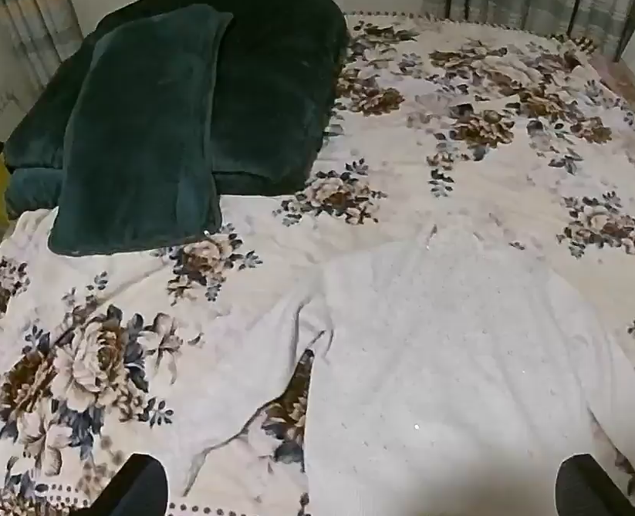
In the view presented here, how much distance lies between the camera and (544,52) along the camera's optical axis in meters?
1.262

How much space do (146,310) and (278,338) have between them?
10.17 inches

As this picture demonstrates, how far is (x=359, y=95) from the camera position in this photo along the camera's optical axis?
113.9cm

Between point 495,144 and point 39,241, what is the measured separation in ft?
3.508

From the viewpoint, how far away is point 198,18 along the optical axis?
1034 millimetres

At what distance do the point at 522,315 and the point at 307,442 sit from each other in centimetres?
41.9

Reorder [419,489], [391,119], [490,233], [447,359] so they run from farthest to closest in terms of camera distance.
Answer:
[391,119] > [490,233] > [447,359] > [419,489]

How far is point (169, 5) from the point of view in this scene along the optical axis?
1164 mm

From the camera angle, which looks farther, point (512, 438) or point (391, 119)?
point (391, 119)

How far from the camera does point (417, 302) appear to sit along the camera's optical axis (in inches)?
31.07

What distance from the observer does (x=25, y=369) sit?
0.776 metres

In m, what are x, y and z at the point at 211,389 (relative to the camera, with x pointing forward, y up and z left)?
(0.724, -0.205, 0.172)

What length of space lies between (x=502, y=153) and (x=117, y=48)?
944 millimetres

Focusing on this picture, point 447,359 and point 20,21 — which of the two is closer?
point 447,359

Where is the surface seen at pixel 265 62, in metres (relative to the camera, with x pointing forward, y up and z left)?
(1.013, 0.447, 0.124)

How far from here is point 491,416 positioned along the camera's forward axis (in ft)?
2.155

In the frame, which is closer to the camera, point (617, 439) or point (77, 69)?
point (617, 439)

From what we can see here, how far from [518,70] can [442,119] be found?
0.367 meters

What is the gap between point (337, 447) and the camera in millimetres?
648

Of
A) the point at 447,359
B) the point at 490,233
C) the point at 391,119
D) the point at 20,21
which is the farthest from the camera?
the point at 20,21

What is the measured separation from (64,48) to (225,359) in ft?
5.786

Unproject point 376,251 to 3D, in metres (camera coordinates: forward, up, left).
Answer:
(0.860, 0.013, -0.107)

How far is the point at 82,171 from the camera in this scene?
3.034 ft
